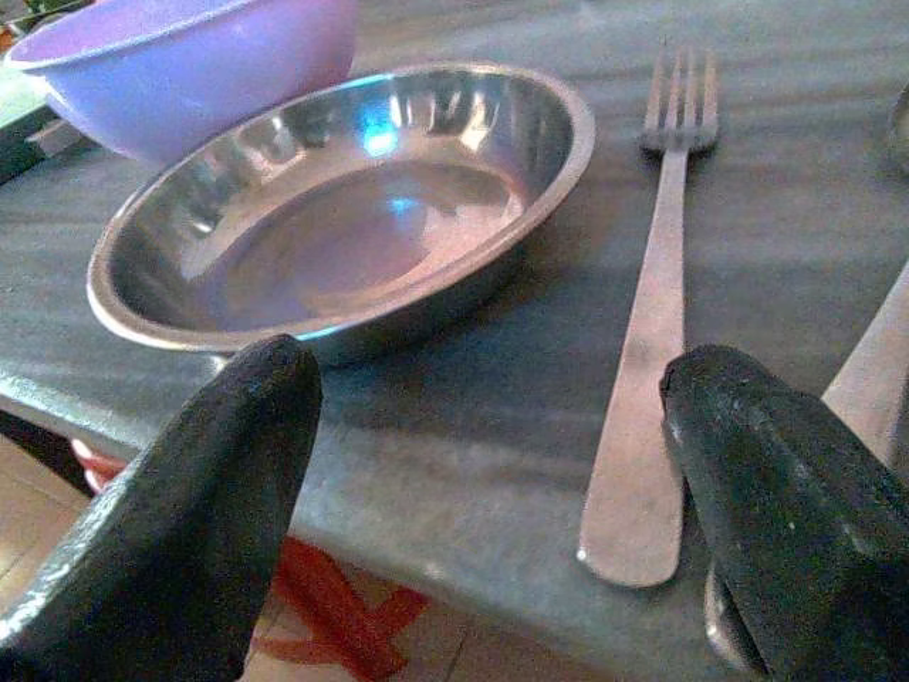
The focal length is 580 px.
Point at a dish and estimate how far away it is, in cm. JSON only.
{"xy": [357, 213], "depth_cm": 20.4}
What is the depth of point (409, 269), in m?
0.174
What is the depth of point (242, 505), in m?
0.068
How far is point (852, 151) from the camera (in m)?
0.160
